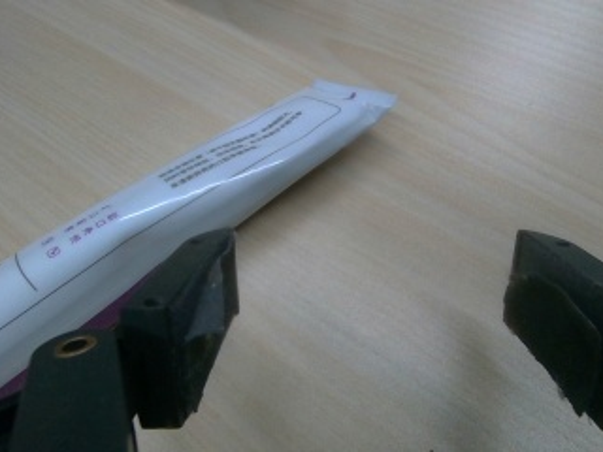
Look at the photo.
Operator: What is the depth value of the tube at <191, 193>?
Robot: 124 mm
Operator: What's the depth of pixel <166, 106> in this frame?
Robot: 184 mm
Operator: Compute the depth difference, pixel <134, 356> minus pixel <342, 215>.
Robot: -80 mm
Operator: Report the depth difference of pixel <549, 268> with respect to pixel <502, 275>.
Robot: -51 mm
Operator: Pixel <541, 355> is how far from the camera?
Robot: 80 mm
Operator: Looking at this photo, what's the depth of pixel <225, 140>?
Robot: 143 mm
